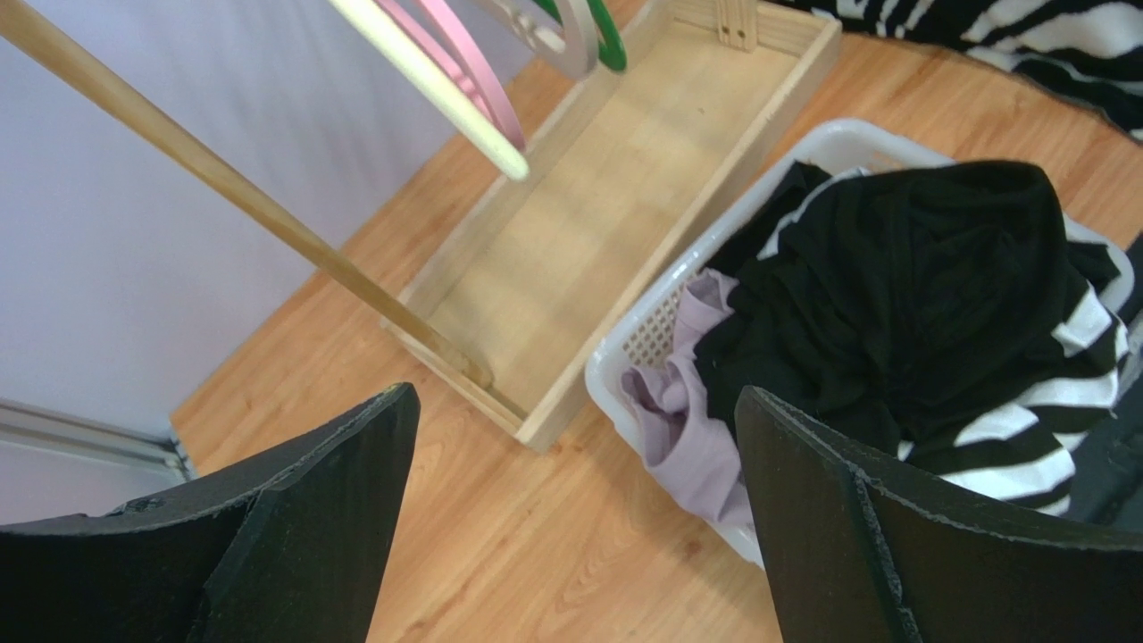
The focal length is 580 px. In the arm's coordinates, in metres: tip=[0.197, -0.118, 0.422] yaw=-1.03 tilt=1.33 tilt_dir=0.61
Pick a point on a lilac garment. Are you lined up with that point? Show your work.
Lilac garment: at (692, 461)
Spot straight below the gripper: (717, 545)
Error right in the picture ≈ -0.002 m
Error up in the picture ≈ 0.044 m
Picture right, in the arm's axes = (cos(yaw), sin(yaw)) = (cos(-1.03), sin(-1.03)) = (0.515, -0.857)
Picture up, in the arm's axes = (-sin(yaw), cos(yaw)) = (0.857, 0.515)
Move = error right * picture right + error up * picture up = -0.002 * (0.515, -0.857) + 0.044 * (0.857, 0.515) = (0.037, 0.024) m
New position = tip + move = (0.197, -0.118) + (0.037, 0.024) = (0.234, -0.094) m
Distance to move = sqrt(0.037^2 + 0.024^2) = 0.044 m
Lined up (within 0.02 m)? 0.044 >= 0.02, so no
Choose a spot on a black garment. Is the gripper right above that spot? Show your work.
Black garment: at (906, 302)
Spot straight below the gripper: (717, 545)
Error right in the picture ≈ 0.150 m
Error up in the picture ≈ 0.135 m
Picture right, in the arm's axes = (cos(yaw), sin(yaw)) = (cos(-1.03), sin(-1.03)) = (0.515, -0.857)
Picture up, in the arm's axes = (-sin(yaw), cos(yaw)) = (0.857, 0.515)
Move = error right * picture right + error up * picture up = 0.150 * (0.515, -0.857) + 0.135 * (0.857, 0.515) = (0.193, -0.059) m
New position = tip + move = (0.197, -0.118) + (0.193, -0.059) = (0.390, -0.177) m
Distance to move = sqrt(0.193^2 + (-0.059)^2) = 0.202 m
Lined up (within 0.02 m)? 0.202 >= 0.02, so no
